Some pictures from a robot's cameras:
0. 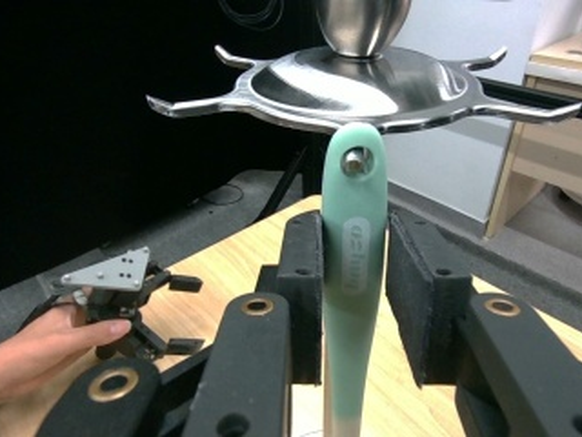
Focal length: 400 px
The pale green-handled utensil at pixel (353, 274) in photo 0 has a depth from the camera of 0.1 m.
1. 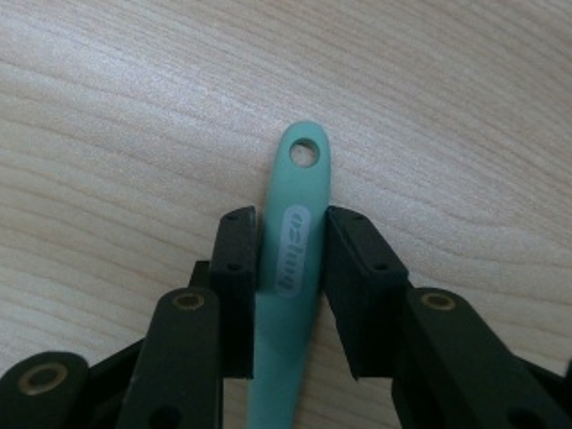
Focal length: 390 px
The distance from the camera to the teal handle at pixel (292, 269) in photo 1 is 0.1 m.
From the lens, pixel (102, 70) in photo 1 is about 0.1 m away.
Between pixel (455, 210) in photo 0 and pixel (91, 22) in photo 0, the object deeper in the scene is pixel (455, 210) in photo 0.
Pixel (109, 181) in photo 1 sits 0.1 m from the camera.
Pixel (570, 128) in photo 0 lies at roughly 1.2 m from the camera.
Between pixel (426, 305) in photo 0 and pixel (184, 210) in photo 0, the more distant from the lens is pixel (184, 210) in photo 0.
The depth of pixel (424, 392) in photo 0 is 0.4 m.
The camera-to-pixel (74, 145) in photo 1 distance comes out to 0.1 m.
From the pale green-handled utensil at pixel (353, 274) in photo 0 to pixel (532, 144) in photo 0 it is 1.5 m.
